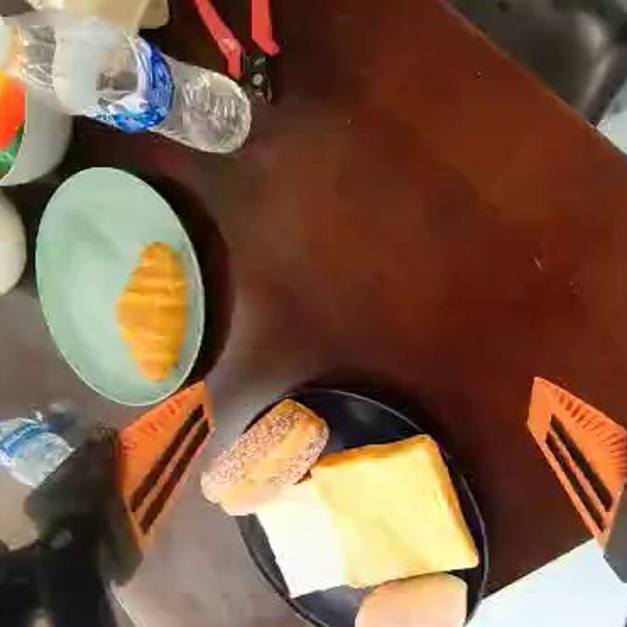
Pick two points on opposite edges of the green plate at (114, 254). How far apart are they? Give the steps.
Actual size ≈ 25.4 cm
Edges: (101, 168), (138, 405)
Size in the image = √((138 - 101)² + (405 - 168)²) = 240 px
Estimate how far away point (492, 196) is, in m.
0.288
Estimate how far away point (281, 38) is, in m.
0.330
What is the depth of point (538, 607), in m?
1.038
